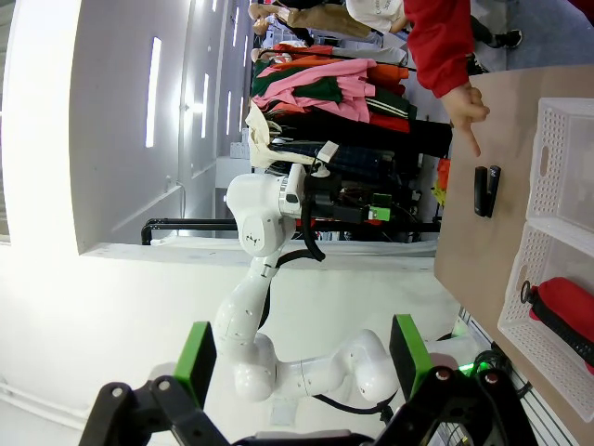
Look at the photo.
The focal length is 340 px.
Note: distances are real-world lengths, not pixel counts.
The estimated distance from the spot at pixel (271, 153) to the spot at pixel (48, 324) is 5.8 feet.
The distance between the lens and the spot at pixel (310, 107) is 5.6 feet.
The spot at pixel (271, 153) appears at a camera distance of 5.9 feet.
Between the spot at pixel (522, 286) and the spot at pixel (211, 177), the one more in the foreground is the spot at pixel (522, 286).
